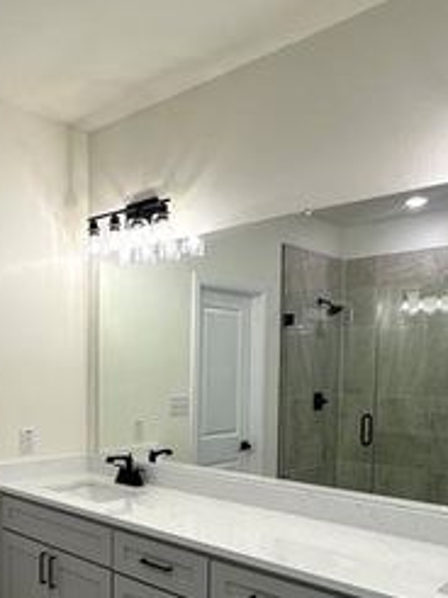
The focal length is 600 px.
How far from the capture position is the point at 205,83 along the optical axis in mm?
2715

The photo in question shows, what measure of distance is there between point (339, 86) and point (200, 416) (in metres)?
1.36

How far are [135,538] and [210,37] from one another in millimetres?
1857

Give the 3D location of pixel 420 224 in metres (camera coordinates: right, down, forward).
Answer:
(0.61, -0.21, 2.20)

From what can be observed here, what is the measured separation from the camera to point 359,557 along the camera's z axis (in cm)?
177

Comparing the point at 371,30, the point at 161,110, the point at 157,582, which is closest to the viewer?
the point at 157,582

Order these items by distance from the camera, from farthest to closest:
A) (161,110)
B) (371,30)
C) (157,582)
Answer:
(161,110)
(371,30)
(157,582)

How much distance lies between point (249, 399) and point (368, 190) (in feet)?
2.94

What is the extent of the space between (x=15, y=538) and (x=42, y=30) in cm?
203

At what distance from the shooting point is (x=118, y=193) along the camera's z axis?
296 centimetres

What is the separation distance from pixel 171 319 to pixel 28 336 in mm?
676

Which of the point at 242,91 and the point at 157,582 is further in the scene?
the point at 242,91

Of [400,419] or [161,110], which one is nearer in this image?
[400,419]

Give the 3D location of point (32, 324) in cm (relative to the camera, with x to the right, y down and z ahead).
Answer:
(-91, 13, 275)

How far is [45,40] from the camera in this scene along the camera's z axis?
7.65ft

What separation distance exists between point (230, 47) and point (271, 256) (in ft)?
2.64

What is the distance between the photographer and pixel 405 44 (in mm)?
2225

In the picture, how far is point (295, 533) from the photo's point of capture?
2037 millimetres

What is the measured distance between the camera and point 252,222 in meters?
2.55

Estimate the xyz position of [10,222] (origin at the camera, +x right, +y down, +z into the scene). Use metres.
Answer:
(-0.99, -0.33, 2.72)

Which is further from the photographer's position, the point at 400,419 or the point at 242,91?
the point at 242,91

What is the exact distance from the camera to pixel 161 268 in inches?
111

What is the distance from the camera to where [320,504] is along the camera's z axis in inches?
87.2
